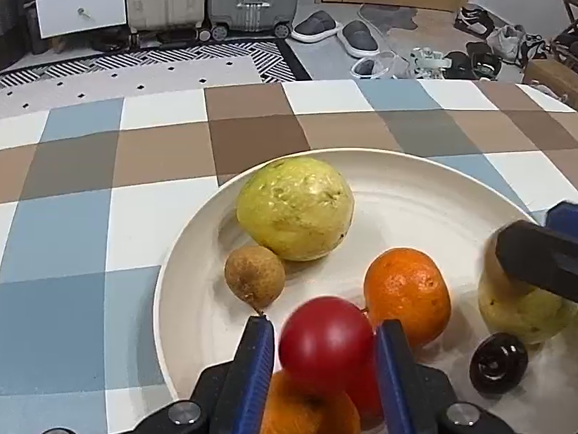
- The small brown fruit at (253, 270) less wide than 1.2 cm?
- Nope.
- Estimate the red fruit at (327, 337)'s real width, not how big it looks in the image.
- 2.9 cm.
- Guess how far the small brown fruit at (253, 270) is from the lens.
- 19.8 cm.
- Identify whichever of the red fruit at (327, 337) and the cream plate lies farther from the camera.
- The cream plate.
